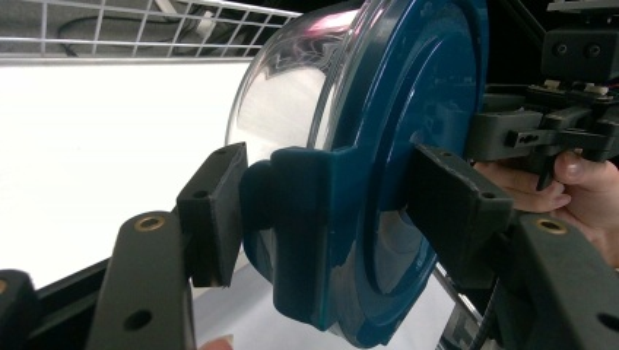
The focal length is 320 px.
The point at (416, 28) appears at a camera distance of 9.3cm.
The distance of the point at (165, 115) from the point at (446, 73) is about 40.3cm.
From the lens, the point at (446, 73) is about 12.1cm away.
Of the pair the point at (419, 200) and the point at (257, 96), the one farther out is the point at (257, 96).
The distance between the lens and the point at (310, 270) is 8.9cm.
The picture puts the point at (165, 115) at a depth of 43.5cm.
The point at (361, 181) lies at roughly 9.0cm from the camera.
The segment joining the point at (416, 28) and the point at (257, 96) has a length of 6.8cm.
